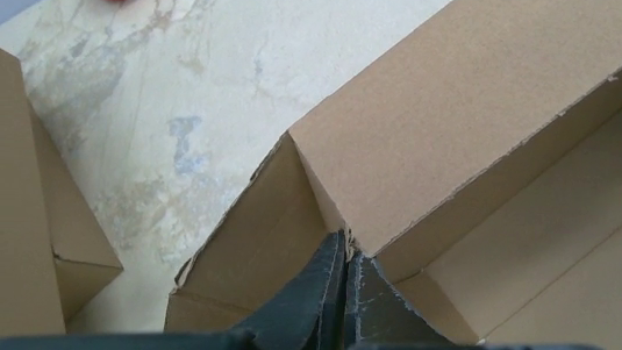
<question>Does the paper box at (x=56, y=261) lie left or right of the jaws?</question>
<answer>left</answer>
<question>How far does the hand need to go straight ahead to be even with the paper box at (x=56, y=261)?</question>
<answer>~77 millimetres</answer>
